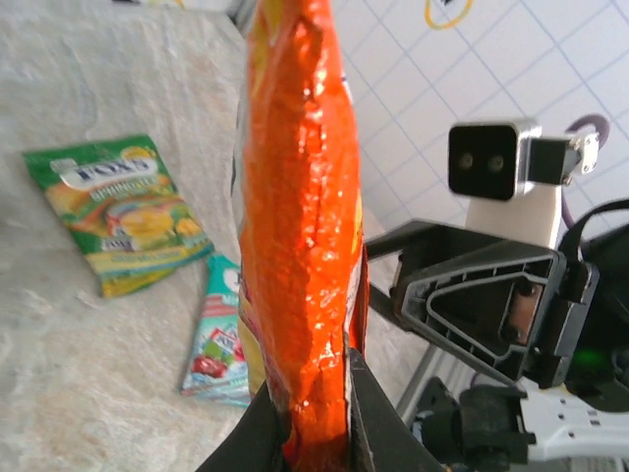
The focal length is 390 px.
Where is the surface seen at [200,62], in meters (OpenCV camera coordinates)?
(-0.182, -0.282, 0.615)

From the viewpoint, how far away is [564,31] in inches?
21.03

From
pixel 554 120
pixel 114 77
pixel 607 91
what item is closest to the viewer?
pixel 114 77

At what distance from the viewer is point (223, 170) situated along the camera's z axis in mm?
535

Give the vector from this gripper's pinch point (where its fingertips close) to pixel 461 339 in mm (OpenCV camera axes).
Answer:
(65, 13, 76)

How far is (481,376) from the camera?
27.28 inches

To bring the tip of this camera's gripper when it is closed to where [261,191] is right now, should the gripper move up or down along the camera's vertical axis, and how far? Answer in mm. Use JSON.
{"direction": "up", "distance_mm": 40}

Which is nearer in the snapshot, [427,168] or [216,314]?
[216,314]

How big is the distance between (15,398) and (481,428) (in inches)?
17.58

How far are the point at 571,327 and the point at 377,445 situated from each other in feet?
0.55

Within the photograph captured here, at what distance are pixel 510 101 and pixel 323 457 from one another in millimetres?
665

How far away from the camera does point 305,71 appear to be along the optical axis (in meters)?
0.06

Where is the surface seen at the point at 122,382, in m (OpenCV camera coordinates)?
(-0.169, 0.127, 0.338)

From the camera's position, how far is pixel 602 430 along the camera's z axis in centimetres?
38.7

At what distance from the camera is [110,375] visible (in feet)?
1.10

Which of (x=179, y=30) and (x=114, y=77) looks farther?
(x=179, y=30)

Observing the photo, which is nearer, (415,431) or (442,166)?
(415,431)

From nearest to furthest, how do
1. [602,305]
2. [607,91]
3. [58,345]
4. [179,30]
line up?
[602,305] < [58,345] < [607,91] < [179,30]

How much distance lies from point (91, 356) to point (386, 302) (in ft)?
0.90

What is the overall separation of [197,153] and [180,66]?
16.7 centimetres

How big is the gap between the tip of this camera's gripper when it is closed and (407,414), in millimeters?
499

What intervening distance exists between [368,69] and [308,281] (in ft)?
2.36

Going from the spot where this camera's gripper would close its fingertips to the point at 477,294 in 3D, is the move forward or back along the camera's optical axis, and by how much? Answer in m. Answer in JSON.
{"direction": "forward", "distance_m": 0.094}

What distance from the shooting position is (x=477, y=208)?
224 mm

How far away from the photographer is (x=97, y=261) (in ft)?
1.16

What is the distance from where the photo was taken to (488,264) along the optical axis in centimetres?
16.3

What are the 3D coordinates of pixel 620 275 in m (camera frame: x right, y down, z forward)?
(0.179, 0.022, 0.222)
